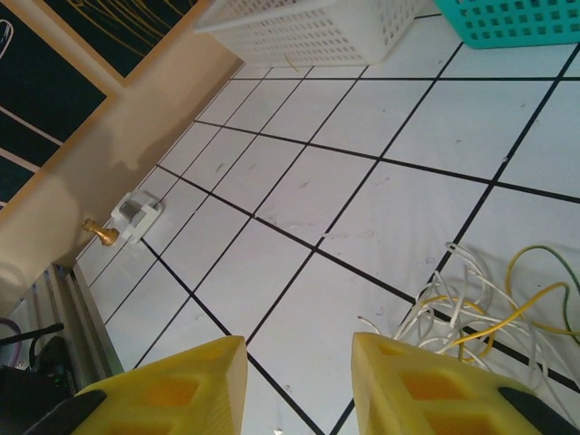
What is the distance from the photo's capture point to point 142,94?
629mm

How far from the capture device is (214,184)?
457 mm

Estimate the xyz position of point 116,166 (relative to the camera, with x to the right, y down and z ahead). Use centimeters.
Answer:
(-30.9, -9.8, 63.6)

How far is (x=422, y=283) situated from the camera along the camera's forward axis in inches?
9.22

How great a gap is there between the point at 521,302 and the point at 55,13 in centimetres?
68.0

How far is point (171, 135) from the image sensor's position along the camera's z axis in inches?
26.67

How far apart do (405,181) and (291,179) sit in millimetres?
126

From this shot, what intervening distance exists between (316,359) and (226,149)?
331 millimetres

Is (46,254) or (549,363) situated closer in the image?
(549,363)

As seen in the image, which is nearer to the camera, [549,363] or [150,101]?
[549,363]

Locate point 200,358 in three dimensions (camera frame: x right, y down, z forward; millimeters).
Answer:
(-19, 29, 77)

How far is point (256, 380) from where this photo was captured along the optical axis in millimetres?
262

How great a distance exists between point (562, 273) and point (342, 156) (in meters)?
0.206

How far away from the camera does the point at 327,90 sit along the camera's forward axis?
43.3 centimetres

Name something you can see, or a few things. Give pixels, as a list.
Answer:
- tangled cables (479, 307)

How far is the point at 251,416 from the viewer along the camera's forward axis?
247 millimetres

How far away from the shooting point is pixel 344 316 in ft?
0.826

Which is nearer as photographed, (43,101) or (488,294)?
(488,294)
